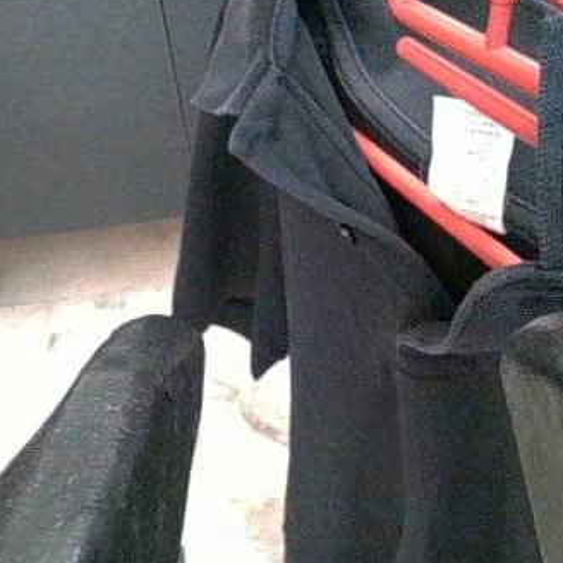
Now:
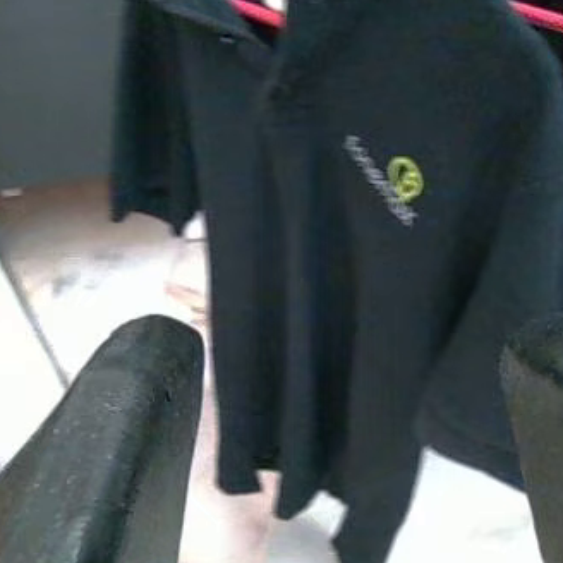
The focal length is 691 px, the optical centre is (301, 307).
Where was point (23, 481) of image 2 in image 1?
on the gripper
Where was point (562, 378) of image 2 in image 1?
on the gripper
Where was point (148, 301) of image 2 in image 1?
hidden
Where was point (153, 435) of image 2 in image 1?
on the gripper
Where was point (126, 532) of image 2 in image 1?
on the gripper
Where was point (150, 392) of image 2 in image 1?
on the gripper
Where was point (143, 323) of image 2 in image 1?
on the gripper
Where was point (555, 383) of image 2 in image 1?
on the gripper
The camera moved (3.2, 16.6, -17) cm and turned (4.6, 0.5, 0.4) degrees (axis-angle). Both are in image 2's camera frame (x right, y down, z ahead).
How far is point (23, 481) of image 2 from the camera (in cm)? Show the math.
In image 1: it moves with the camera, so can't triangulate
Depth ≈ 6.3 cm
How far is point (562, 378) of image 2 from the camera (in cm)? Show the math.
In image 1: it moves with the camera, so can't triangulate
Depth ≈ 8.0 cm
